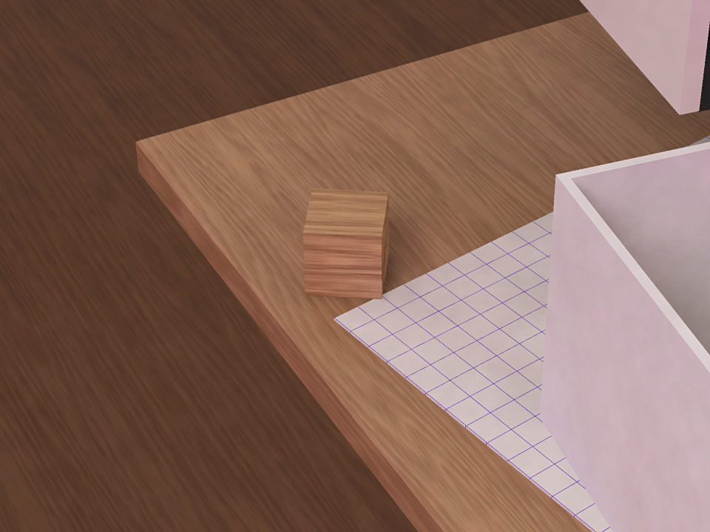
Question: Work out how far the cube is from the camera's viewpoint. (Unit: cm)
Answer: 111.2 cm

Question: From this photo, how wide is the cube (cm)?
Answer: 5.3 cm

